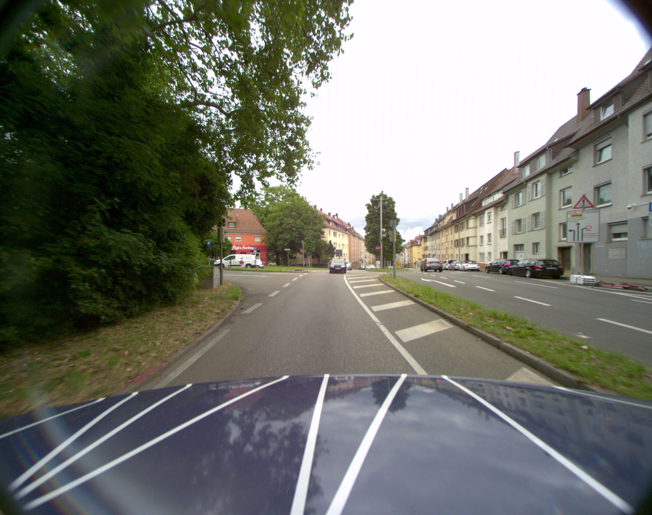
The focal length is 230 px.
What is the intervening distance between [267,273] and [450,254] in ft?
144

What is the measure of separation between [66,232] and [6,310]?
146cm

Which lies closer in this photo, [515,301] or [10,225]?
[10,225]

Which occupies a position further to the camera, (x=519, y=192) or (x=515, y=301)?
(x=519, y=192)

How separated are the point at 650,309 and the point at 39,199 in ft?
49.1

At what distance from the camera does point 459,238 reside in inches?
1727

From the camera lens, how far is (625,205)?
14.0 metres

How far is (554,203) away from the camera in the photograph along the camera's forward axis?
2022cm

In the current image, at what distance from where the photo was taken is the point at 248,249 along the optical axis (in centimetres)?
4333

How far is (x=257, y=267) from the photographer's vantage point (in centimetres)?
2690

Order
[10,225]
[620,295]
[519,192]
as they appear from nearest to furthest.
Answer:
1. [10,225]
2. [620,295]
3. [519,192]

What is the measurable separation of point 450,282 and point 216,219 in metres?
15.1

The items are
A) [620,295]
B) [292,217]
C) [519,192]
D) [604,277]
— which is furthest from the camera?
[292,217]

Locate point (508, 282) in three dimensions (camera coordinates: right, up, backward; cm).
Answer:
(1189, -149, -1499)

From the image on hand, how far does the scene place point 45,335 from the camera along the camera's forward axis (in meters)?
3.73

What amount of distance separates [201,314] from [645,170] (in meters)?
22.8

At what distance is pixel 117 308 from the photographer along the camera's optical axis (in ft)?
15.0

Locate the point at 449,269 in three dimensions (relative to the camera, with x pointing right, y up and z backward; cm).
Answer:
(2043, -160, -3817)

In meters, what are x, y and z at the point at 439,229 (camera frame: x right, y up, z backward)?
(29.16, 8.02, -59.55)

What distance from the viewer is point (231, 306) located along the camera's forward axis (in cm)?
779

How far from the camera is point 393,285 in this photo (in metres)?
13.1

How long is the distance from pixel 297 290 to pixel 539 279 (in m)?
17.0

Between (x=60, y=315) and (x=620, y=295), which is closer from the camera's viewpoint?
(x=60, y=315)
